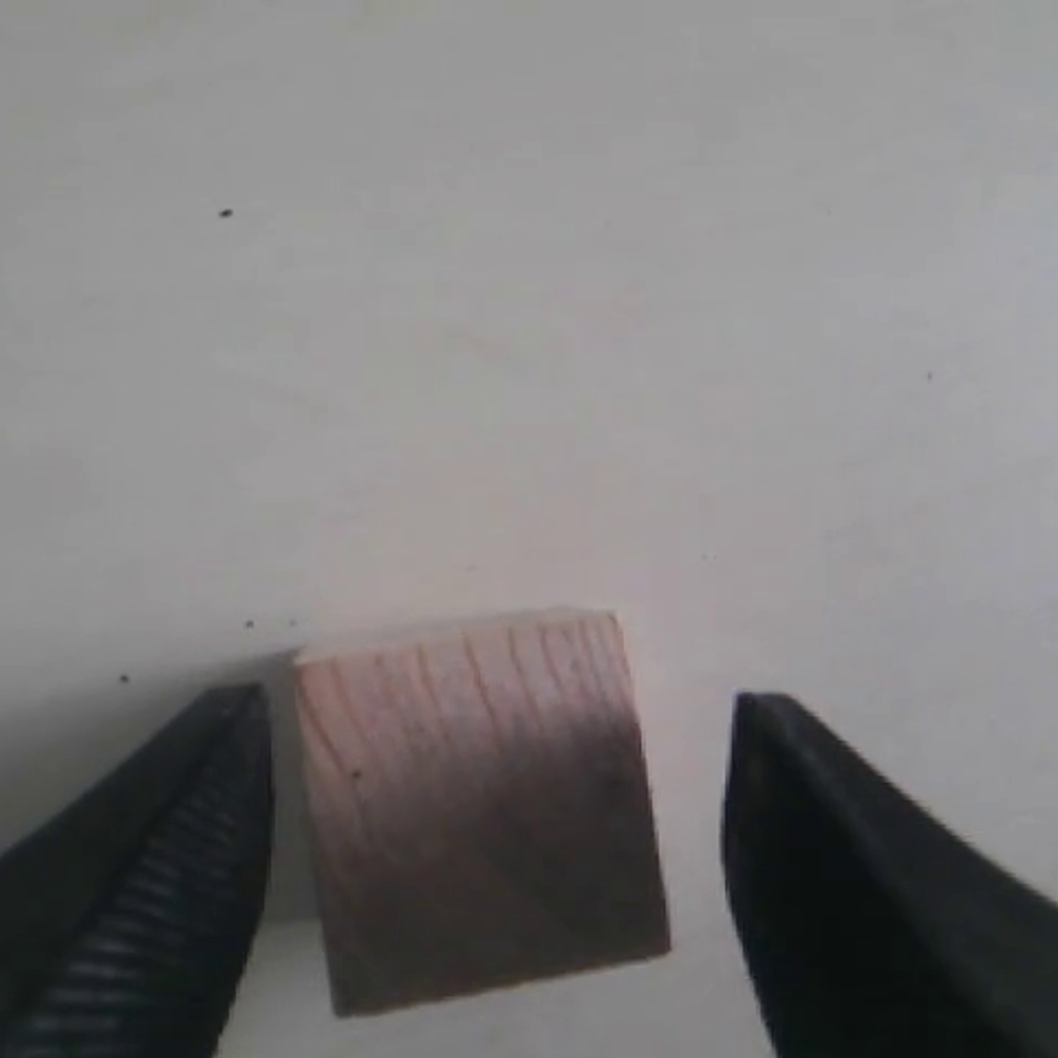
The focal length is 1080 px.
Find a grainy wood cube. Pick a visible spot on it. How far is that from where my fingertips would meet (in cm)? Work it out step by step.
Where the fingertips would meet: at (516, 769), depth ≈ 12.0 cm
Grainy wood cube: at (477, 770), depth ≈ 10.7 cm
Forward = object depth − fingertip depth = 10.7 − 12.0 = -1.3 cm
Right of the fingertips ≈ -0.4 cm
Down from the fingertips ≈ -0.3 cm
Straight-line distance = √(forward² + right² + down²) = √((-1.3)² + (-0.4)² + (-0.3)²) = 1.4 cm
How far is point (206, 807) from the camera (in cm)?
9.5
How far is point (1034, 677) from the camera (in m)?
0.178
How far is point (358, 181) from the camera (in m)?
0.170
